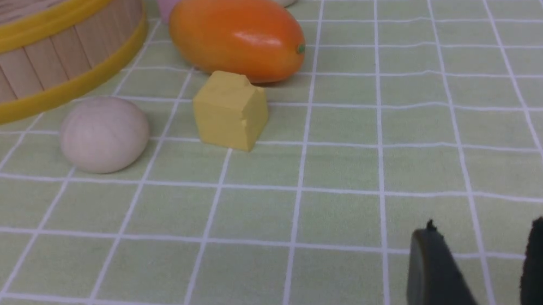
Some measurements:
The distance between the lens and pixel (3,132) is 0.355 m.
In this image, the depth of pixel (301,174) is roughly 0.302 m.
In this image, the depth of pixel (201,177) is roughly 0.307 m.
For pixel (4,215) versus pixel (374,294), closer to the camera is pixel (374,294).
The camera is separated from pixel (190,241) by 0.273 m.
